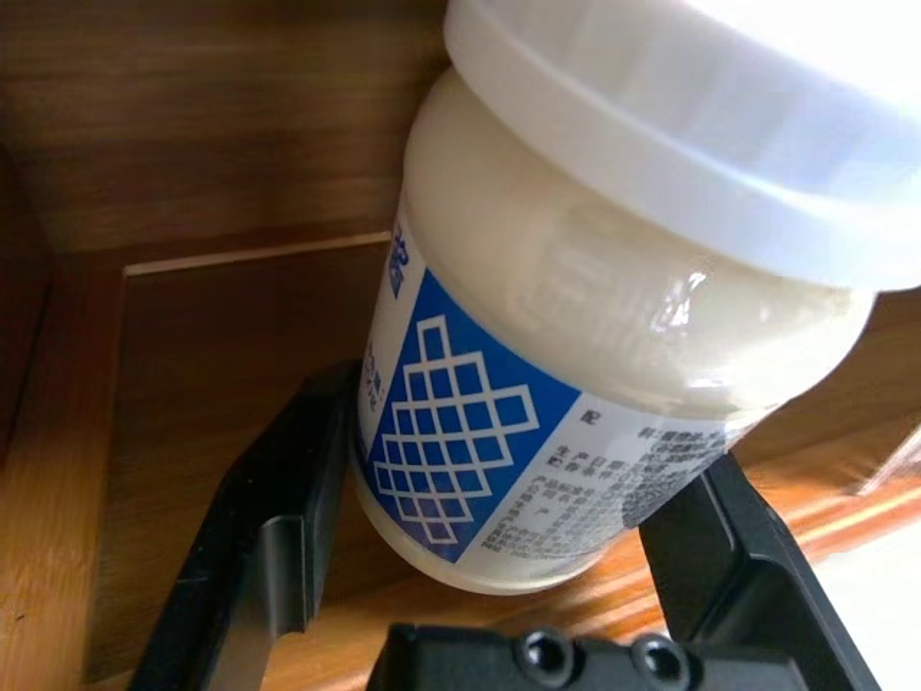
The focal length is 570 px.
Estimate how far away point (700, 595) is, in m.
0.080
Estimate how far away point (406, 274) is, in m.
0.067
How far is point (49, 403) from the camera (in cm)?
13.5
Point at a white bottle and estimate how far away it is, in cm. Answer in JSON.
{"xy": [643, 241], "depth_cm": 5.3}
